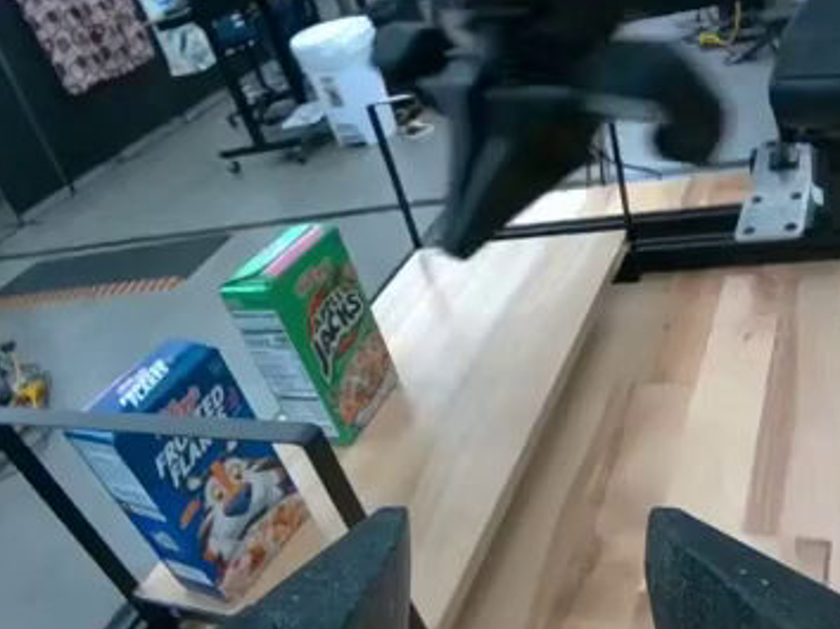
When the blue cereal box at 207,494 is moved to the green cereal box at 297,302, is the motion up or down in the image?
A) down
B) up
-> B
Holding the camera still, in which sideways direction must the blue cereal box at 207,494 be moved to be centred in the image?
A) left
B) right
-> B
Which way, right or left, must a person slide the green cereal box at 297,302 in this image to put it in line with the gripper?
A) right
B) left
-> A
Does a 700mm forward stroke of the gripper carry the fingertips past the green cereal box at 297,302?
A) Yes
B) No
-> A
